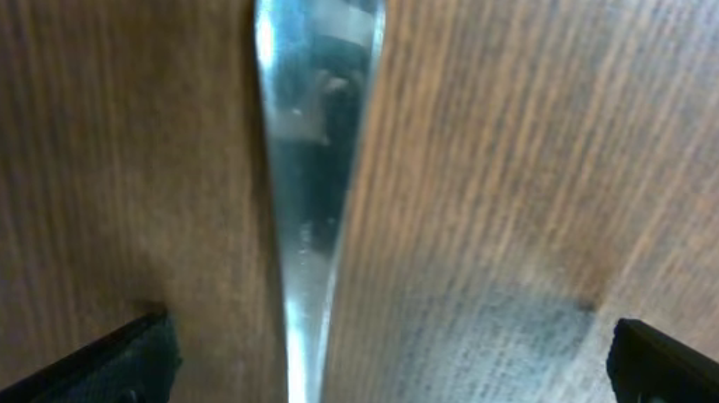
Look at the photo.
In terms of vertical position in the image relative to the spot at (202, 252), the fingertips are further down.
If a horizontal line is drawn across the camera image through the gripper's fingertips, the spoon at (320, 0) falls above it.
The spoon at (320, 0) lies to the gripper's left.
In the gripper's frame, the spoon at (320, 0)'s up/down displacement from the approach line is 7 centimeters up.
